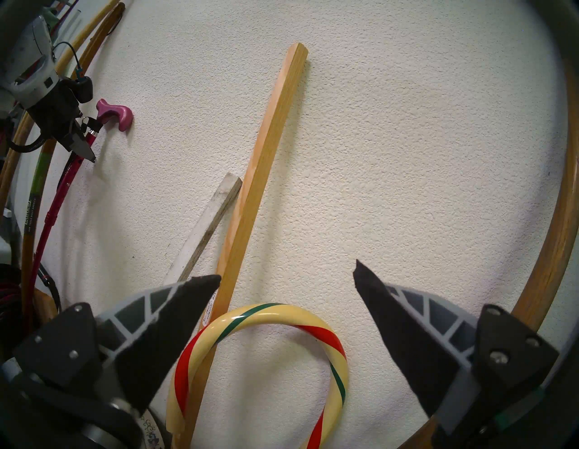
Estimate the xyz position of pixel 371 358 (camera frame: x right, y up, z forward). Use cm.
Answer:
(10.4, -16.8, 24.7)

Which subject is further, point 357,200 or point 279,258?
point 279,258

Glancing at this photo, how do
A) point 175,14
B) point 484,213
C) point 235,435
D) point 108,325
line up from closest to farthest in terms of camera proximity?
point 108,325
point 484,213
point 235,435
point 175,14

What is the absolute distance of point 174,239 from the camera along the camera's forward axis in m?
0.32

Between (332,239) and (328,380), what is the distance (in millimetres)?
185

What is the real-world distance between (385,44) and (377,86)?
0.06 m

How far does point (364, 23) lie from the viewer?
24.5 cm

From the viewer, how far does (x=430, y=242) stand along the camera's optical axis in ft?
0.76

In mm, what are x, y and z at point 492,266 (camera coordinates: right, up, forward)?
(233, -53, 210)

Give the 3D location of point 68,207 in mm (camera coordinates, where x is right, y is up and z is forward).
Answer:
(-496, 29, 418)

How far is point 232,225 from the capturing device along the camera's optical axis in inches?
9.53

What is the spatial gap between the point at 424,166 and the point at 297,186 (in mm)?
147

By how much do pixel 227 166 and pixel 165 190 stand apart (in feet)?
0.37

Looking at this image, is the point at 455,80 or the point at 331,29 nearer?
the point at 455,80

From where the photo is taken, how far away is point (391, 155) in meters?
0.24

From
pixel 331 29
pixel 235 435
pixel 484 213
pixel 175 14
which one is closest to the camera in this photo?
pixel 484 213

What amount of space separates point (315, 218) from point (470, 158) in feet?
0.62

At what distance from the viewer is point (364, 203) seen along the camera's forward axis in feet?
0.82

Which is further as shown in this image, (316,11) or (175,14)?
(175,14)

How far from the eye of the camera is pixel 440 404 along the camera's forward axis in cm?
5.3

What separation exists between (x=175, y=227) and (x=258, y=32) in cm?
31.4

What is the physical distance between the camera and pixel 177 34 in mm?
330

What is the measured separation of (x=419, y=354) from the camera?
0.214ft
